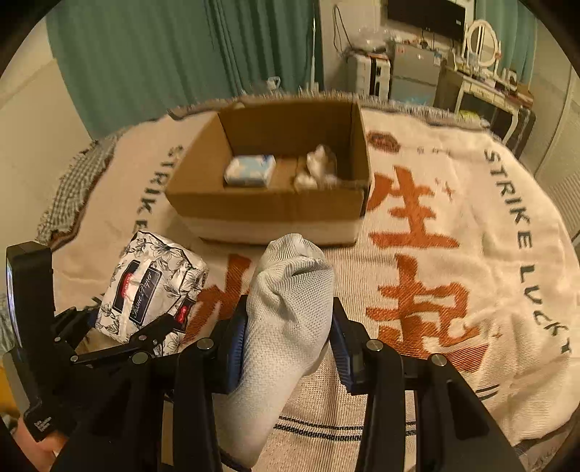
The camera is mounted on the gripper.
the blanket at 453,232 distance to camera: 27.3 cm.
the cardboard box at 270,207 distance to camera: 20.7 cm.
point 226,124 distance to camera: 31.8 cm.
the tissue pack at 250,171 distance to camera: 33.1 cm.
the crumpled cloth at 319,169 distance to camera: 29.0 cm.
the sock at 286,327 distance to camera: 9.3 cm.
